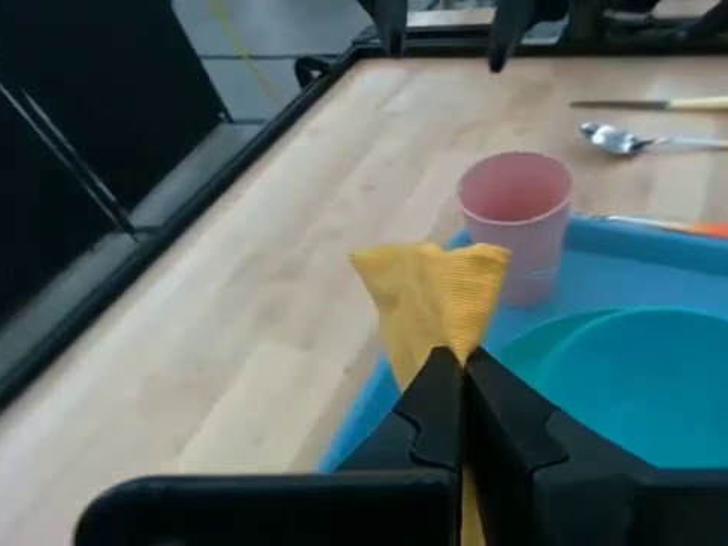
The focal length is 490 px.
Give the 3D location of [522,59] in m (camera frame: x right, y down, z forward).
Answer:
(0.223, -0.299, 0.673)

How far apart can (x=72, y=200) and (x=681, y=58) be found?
2.031m

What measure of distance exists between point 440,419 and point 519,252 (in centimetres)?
28.8

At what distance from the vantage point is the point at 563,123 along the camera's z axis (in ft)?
1.807

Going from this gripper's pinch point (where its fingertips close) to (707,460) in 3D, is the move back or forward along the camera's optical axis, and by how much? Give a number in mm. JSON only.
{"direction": "forward", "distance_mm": 145}

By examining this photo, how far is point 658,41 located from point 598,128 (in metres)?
0.193

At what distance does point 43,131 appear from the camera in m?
1.829

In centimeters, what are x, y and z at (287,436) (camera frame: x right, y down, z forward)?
(-5.7, 12.3, 37.5)

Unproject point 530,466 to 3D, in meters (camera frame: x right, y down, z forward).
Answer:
(0.021, 0.024, 0.059)

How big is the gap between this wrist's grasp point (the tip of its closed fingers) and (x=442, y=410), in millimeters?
35

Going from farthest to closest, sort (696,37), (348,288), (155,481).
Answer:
(696,37)
(348,288)
(155,481)

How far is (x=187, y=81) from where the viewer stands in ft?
7.574

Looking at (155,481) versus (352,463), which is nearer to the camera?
(155,481)

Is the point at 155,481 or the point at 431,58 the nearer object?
the point at 155,481

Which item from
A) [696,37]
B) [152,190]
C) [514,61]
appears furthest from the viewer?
[152,190]

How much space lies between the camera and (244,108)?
8.354ft

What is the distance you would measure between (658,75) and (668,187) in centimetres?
21.3

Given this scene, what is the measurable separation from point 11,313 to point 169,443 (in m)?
1.827

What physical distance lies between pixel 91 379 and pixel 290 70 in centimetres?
255.9

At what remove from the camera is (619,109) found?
539 millimetres

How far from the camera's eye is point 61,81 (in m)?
1.854

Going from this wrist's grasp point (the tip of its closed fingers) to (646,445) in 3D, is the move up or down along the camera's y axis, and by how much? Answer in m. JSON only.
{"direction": "down", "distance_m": 0.081}

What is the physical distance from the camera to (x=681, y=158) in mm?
459

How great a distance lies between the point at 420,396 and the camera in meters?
0.080

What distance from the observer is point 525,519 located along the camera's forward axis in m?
0.061

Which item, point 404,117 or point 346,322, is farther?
point 404,117

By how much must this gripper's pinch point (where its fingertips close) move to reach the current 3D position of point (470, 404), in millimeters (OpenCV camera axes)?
(-1, 3, -22)
